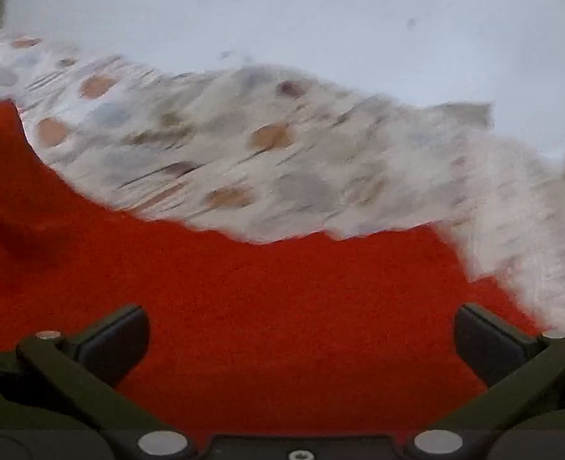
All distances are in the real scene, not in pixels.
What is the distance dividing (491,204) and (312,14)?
114.1cm

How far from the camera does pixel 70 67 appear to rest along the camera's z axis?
2.403 feet

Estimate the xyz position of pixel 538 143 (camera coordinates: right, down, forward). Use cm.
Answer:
(84.8, -27.7, 137.9)

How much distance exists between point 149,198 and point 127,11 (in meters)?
1.401

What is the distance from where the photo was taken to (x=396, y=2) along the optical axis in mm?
1350

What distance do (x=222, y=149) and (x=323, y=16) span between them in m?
1.035

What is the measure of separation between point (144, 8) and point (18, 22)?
0.643m

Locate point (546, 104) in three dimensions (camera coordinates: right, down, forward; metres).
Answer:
(0.867, -0.402, 1.333)

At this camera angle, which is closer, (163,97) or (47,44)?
(163,97)

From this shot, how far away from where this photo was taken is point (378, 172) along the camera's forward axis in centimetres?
56.5

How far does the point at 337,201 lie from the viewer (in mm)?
493

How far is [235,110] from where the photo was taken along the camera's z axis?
0.657 meters

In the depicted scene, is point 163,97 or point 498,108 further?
point 498,108

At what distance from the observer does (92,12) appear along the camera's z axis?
5.112 feet

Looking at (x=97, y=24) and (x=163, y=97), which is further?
(x=97, y=24)

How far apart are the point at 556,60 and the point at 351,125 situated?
1086mm

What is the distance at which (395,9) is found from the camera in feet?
4.450

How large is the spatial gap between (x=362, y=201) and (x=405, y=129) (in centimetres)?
24.3

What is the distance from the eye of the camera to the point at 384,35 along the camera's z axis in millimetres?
1391

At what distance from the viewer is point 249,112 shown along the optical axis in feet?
2.135

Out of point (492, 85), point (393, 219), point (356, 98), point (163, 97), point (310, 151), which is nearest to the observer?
point (393, 219)

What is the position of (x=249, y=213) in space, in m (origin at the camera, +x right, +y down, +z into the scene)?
(-0.030, -0.016, 0.435)

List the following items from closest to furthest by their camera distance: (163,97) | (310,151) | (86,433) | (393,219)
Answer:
(86,433) → (393,219) → (310,151) → (163,97)
